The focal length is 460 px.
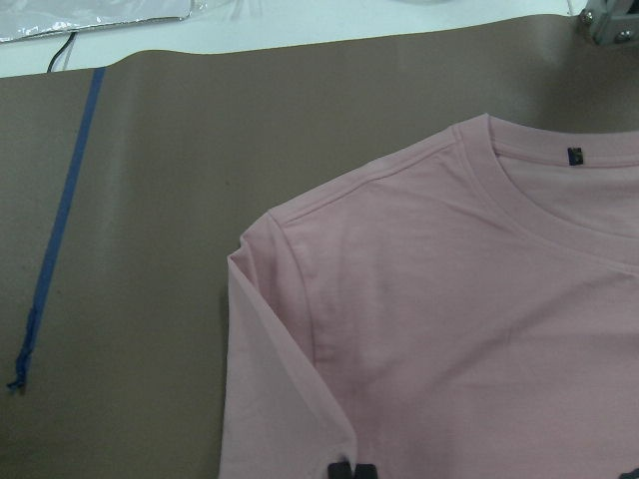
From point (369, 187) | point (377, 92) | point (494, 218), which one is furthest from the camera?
point (377, 92)

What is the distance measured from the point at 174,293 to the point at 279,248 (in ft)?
0.238

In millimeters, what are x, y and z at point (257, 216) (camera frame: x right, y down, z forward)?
(-41, -17, 306)

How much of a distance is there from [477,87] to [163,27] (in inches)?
15.46

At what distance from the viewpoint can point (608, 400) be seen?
23.3cm

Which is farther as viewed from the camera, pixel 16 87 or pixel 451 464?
pixel 16 87

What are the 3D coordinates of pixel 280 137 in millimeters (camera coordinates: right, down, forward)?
(-28, -74, 326)

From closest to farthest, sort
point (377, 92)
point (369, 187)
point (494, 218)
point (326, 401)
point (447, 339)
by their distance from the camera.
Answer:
point (326, 401) → point (447, 339) → point (494, 218) → point (369, 187) → point (377, 92)

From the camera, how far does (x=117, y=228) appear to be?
31.9 cm

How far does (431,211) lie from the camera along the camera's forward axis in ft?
0.939

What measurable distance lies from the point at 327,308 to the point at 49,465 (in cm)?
18.4

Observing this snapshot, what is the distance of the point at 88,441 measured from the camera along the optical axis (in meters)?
0.267

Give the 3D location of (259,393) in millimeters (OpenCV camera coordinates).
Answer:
(-32, 79, 242)

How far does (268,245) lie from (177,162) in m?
0.100

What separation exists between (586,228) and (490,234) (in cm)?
5.3

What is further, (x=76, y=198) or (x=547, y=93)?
(x=76, y=198)

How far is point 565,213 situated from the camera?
10.72 inches

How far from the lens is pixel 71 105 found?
370 millimetres

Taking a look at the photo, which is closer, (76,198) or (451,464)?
(451,464)

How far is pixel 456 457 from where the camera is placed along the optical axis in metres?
0.234

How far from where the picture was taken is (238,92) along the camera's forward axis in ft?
1.139

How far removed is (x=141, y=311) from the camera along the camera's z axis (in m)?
0.293

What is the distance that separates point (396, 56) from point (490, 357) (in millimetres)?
218
